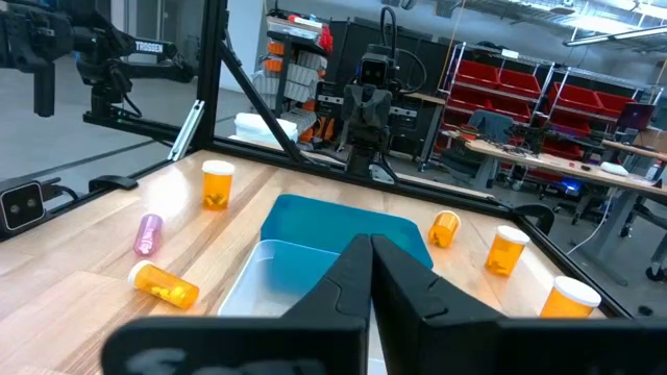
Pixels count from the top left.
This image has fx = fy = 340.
Pulling the white round cap at (x=570, y=286) to centre it in the picture: is the leading edge its right or left side?
a. left b. right

a. left

Laying a cloth over one half of the frame, right or left, which half leaves the white round cap at (x=570, y=286) uncovered?
a. left b. right

a. left

Assuming x increases rightward, does the pink medicine bottle at (x=147, y=243) have a smaller x-coordinate than the image's centre pixel?
a. no b. yes

b. yes

